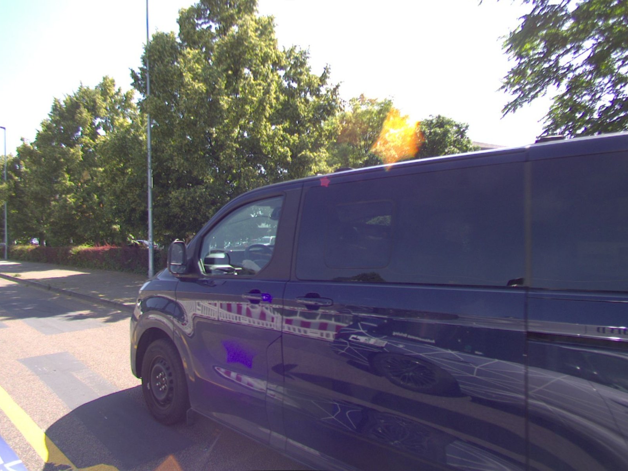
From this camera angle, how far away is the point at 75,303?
9.52m

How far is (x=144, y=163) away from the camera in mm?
13640

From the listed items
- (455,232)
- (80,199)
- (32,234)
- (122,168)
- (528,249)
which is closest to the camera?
(528,249)

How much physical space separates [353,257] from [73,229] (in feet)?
80.7

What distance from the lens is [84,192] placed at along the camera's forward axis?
71.0ft

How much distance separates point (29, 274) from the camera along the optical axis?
56.1ft

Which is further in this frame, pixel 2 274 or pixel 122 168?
pixel 2 274

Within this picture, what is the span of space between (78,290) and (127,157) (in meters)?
6.17

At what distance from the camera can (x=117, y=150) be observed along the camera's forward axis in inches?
591

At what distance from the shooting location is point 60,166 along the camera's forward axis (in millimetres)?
21937

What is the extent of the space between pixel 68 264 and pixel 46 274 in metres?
2.91

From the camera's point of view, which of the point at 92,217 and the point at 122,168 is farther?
the point at 92,217

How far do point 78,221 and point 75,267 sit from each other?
326 cm

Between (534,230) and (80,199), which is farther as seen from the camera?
(80,199)

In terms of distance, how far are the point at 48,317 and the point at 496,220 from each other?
890 centimetres

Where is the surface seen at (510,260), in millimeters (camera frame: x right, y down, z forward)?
(780, 95, 1601)

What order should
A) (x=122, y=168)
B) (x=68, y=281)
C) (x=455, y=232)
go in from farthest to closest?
(x=122, y=168)
(x=68, y=281)
(x=455, y=232)

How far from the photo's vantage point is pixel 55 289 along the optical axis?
11736mm

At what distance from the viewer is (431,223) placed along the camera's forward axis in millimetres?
1890

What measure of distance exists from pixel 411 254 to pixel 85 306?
9704 mm

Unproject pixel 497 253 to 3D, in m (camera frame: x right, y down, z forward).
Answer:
(0.81, 0.08, 1.79)

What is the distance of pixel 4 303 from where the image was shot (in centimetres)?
960

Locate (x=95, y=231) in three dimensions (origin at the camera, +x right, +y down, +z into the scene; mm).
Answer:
(-11999, -217, 20924)
